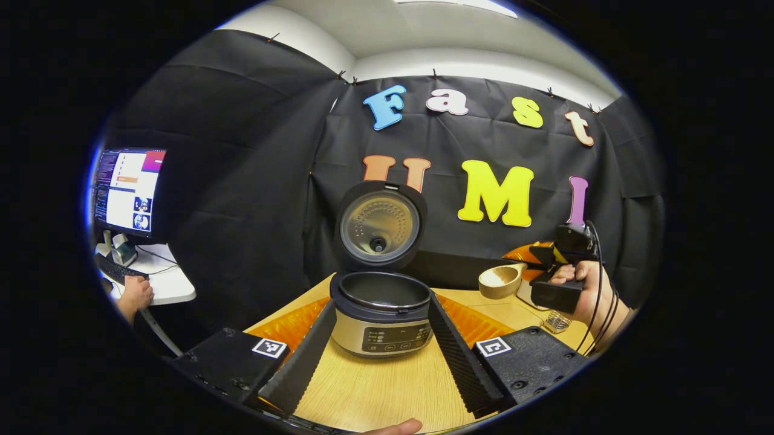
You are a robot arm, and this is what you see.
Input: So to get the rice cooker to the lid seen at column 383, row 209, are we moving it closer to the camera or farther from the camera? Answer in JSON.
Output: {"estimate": "farther"}
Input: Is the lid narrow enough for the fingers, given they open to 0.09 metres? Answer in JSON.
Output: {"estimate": false}
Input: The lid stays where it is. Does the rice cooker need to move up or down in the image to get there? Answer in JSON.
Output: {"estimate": "up"}
